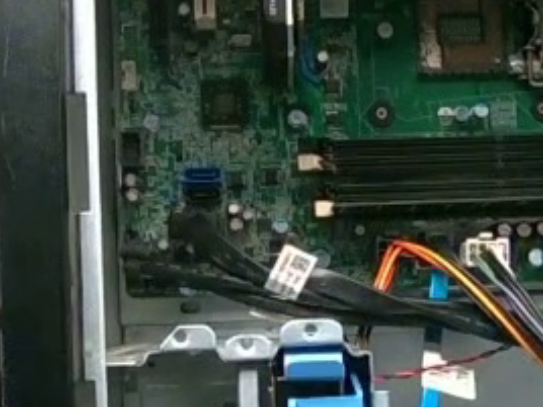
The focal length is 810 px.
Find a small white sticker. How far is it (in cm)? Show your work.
Position in the image: (296, 264)
Edges: (278, 296), (301, 251)
Size in the image = sqrt((301 - 278)^2 + (296 - 251)^2) = 51 px
True size ≈ 2.0 cm
Distance from the camera = focal length * true size / size in the image = 810 * 2.0 / 51 = 31.8 cm
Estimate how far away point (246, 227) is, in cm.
36.3
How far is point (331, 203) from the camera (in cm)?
34.6
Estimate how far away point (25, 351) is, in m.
0.205
